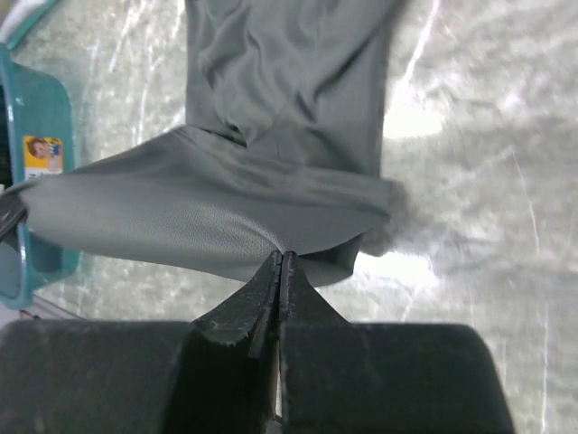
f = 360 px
Relative to the camera, the shirt located at <289, 81> sits at a depth of 292 mm.
Relative to the camera, the spot at pixel <170, 46> sits at a depth of 382 mm.
Relative to the camera, the spot at pixel <424, 37> sits at a depth of 242 mm.
Relative to the camera, the spot at pixel <40, 53> sits at a depth of 542 mm.
Relative to the camera, the spot at pixel <462, 131> sits at a depth of 236 mm.
